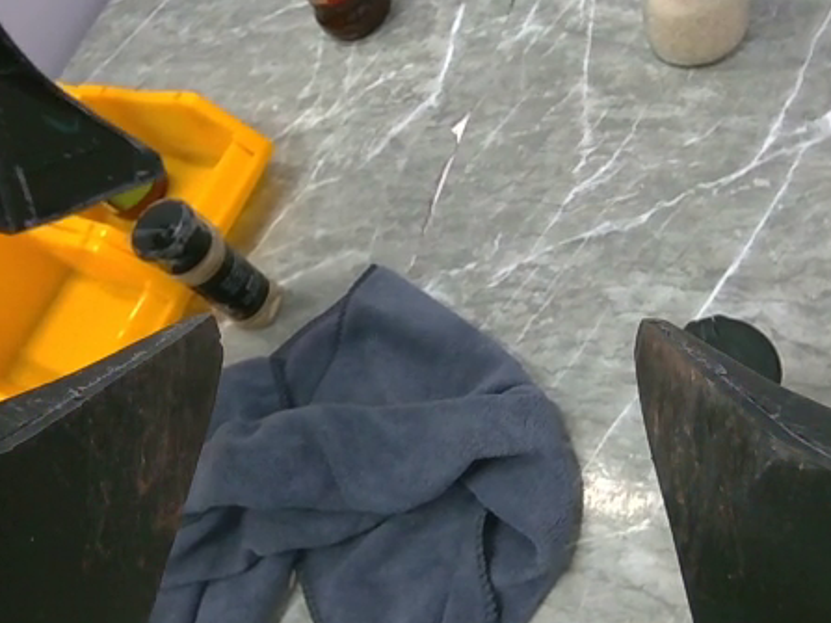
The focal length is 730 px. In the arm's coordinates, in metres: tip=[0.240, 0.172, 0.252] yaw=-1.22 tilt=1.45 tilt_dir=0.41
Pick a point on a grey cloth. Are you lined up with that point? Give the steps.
Grey cloth: at (387, 462)
Spot straight below the gripper: (650, 543)
Error right in the picture ≈ -0.122 m
Error up in the picture ≈ 0.042 m
Picture right, in the arm's axes = (cos(yaw), sin(yaw)) = (cos(-1.22), sin(-1.22)) = (0.344, -0.939)
Picture up, in the arm's axes = (-sin(yaw), cos(yaw)) = (0.939, 0.344)
Move = error right * picture right + error up * picture up = -0.122 * (0.344, -0.939) + 0.042 * (0.939, 0.344) = (-0.003, 0.129) m
Target = tip + move = (0.240, 0.172) + (-0.003, 0.129) = (0.237, 0.301) m
Length of the move = sqrt((-0.003)^2 + 0.129^2) = 0.129 m
Lined up (within 0.02 m)? 0.129 >= 0.02, so no
